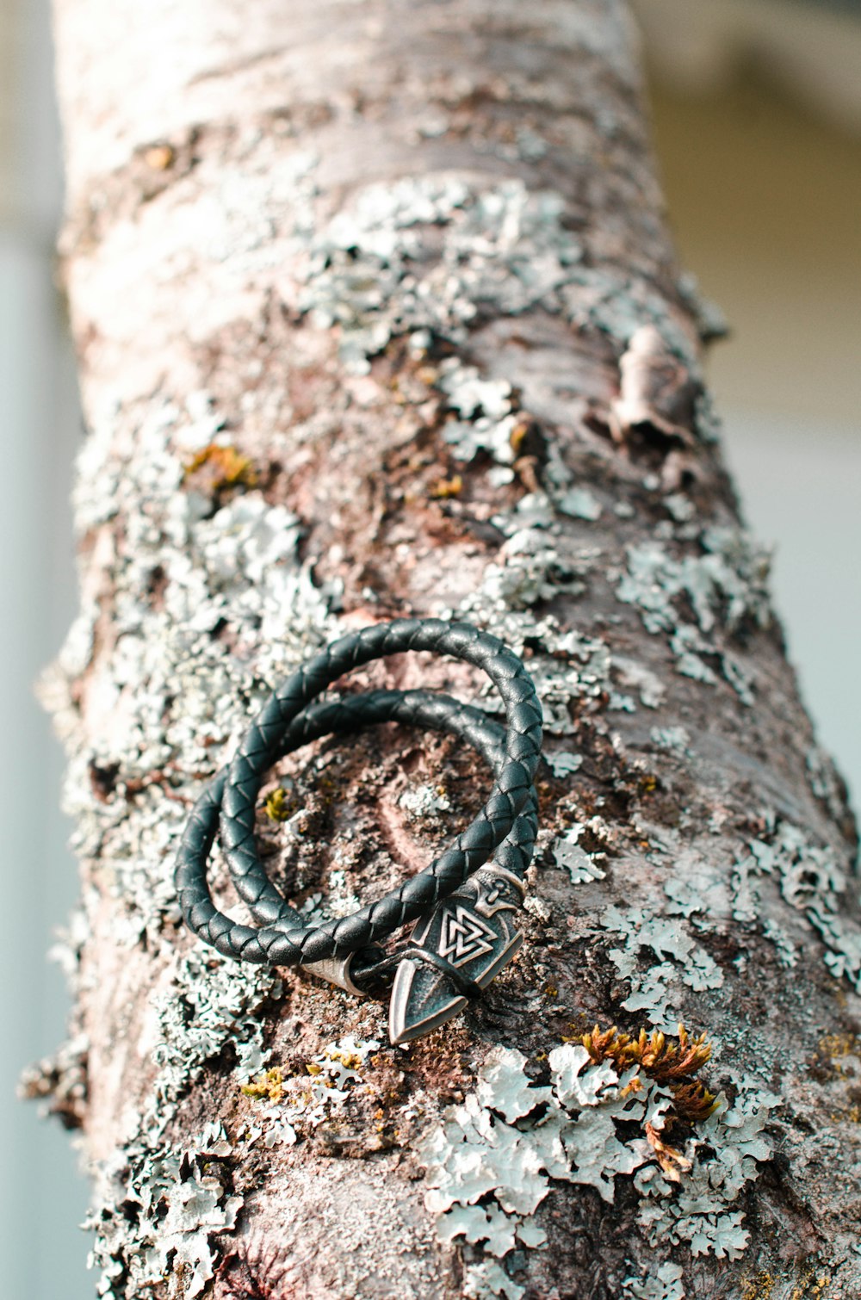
<question>Can you estimate how long the silver arrow-shaped pendant near (455, 952) is?</question>
<answer>Roughly 3.7 cm.</answer>
<question>Measure the width of the braided leather bracelet near (433, 892) from the image.</question>
<answer>It's about 7.1 cm across.</answer>
<question>Distance of the yellow moss near (659, 1063) from the lens?</question>
<answer>27.1 cm.</answer>
